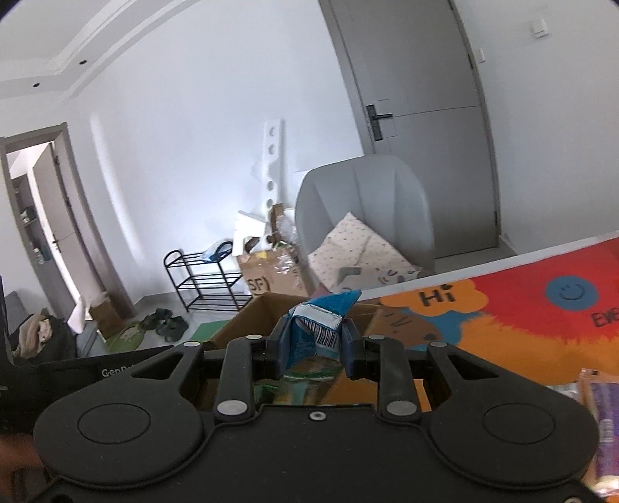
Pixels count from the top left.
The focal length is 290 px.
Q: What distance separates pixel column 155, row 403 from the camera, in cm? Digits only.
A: 5.2
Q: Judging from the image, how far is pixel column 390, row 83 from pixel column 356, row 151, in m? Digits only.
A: 0.497
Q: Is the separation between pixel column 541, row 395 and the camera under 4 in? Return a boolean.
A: true
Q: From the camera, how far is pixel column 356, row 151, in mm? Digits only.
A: 1717
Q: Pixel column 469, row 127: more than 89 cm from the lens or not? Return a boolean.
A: true
